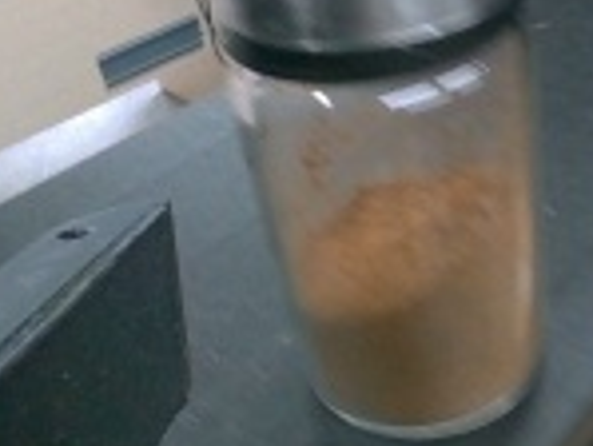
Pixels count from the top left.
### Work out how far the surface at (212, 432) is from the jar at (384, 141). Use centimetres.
8.2 cm

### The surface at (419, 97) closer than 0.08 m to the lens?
No

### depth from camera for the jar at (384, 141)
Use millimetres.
163 mm

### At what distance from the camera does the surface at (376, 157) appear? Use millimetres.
165 mm

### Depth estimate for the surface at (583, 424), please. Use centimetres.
18.2 cm

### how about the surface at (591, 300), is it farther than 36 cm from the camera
No

